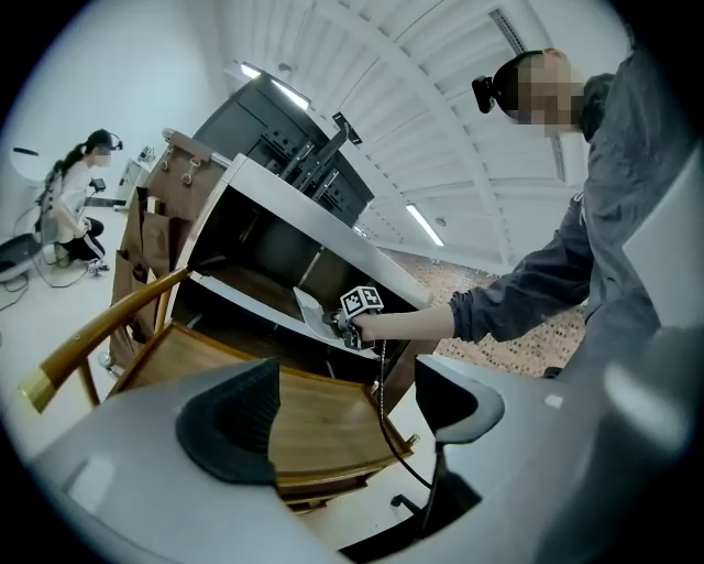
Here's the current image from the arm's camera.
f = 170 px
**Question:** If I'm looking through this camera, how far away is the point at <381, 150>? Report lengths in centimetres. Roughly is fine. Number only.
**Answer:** 256

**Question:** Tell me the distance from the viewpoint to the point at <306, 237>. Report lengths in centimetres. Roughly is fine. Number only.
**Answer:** 82

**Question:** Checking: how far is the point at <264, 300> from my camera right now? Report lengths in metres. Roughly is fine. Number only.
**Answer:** 0.48

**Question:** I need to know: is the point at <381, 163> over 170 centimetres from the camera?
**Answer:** yes

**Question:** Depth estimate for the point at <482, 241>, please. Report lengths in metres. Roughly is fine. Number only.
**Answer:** 3.15

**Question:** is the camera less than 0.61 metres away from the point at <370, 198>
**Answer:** no

